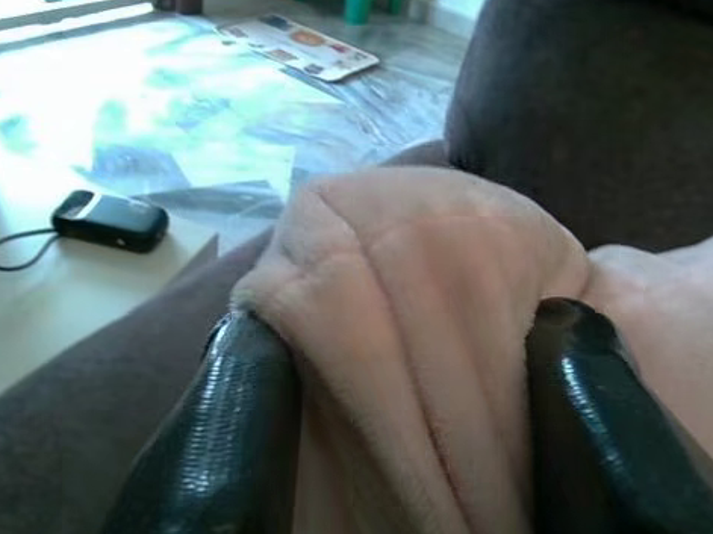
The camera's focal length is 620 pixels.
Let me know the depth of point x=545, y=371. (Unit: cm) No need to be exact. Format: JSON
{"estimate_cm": 7}
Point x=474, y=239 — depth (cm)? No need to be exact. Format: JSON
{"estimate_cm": 9}
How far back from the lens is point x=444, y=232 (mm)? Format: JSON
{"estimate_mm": 85}
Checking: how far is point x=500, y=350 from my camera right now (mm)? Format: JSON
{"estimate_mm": 77}
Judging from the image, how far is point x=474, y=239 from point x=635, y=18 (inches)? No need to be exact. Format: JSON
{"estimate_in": 19}
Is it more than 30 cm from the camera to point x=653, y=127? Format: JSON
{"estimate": true}
